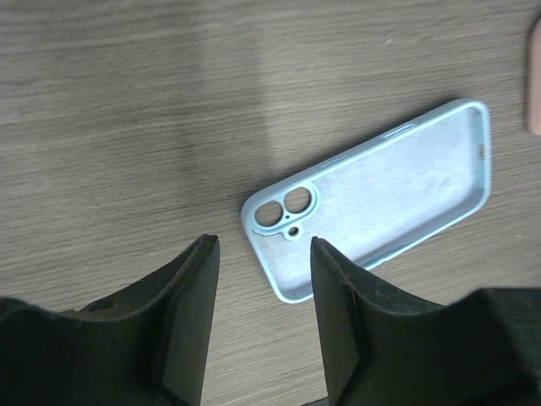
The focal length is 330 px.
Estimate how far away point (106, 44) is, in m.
0.134
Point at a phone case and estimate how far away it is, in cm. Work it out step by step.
Position in the image: (393, 190)
Opposite edges: (258, 257), (489, 147)
Apparent size = √((489 - 258)² + (257 - 147)²) = 256 px
True size ≈ 15.4 cm
Depth = focal length × true size / apparent size = 330 × 15.4 / 256 = 19.9 cm
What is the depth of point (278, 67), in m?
0.156
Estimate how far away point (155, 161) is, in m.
0.156
